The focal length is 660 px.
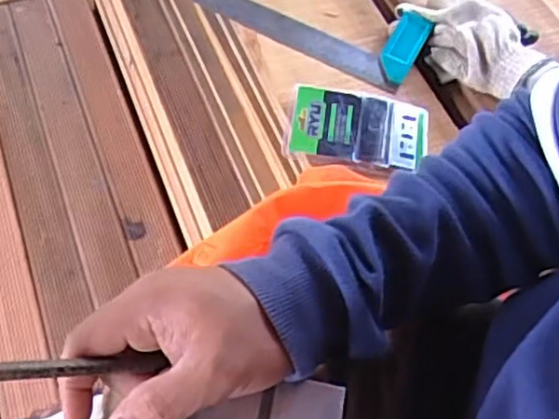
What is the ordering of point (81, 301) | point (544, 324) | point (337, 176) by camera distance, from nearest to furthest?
point (544, 324) → point (337, 176) → point (81, 301)

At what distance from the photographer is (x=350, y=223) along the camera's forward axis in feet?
1.147

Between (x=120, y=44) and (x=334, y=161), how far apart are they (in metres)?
0.620

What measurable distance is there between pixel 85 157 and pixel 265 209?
56.7 centimetres

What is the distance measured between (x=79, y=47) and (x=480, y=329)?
3.344ft

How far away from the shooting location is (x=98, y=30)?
125.2 centimetres

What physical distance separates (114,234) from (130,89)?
0.284 meters

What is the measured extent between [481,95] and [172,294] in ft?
1.875

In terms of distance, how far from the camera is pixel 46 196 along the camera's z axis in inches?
40.18

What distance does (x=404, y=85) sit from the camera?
2.571 feet

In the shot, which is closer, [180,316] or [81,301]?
[180,316]

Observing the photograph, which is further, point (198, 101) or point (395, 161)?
point (198, 101)

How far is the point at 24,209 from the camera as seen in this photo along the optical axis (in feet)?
3.304

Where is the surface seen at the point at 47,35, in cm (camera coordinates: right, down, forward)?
(-42.2, -31.6, 122.5)

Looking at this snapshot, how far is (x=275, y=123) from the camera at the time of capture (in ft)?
2.568

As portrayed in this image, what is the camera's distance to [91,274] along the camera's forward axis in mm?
943

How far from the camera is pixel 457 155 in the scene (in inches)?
15.68

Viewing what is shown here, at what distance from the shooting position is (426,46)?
802 mm

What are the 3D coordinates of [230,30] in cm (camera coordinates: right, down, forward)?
(-6.1, -22.4, 84.0)

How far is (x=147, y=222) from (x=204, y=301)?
716 millimetres

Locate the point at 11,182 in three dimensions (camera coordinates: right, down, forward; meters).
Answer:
(-0.415, -0.042, 1.036)

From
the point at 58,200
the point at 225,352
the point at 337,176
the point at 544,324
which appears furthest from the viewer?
the point at 58,200

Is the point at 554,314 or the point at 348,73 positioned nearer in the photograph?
the point at 554,314
